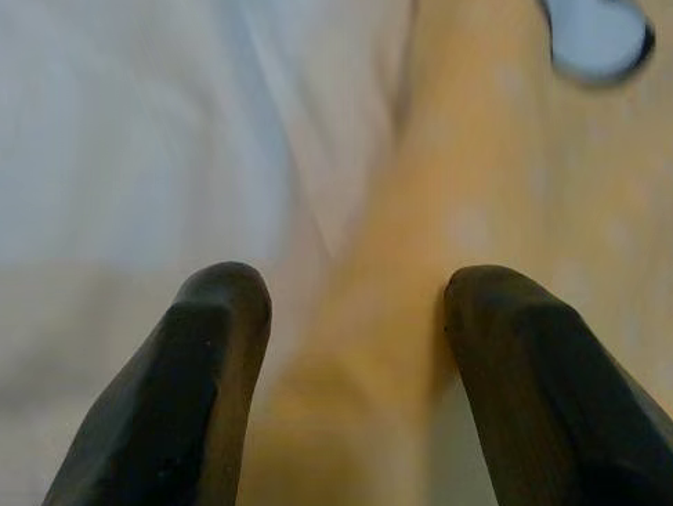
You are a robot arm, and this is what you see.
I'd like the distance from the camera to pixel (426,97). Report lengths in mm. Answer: 144 mm
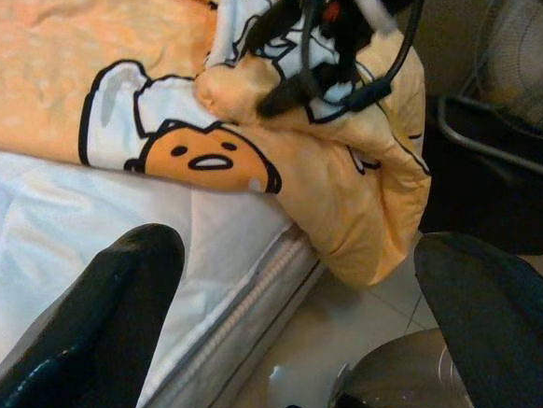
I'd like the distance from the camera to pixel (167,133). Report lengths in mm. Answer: 292 mm
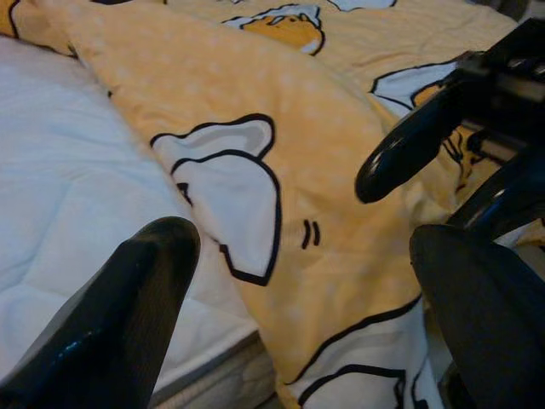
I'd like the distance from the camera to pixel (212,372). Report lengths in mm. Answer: 263 mm
